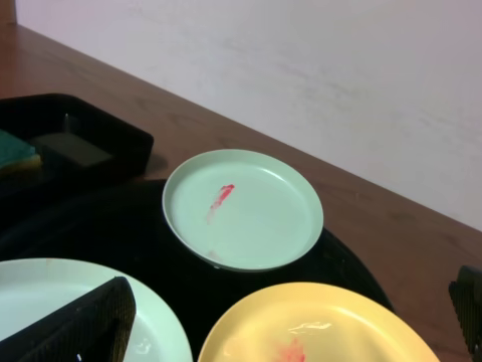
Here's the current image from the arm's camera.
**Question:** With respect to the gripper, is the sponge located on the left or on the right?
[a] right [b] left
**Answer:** b

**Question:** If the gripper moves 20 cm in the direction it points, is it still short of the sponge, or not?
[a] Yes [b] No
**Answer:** a

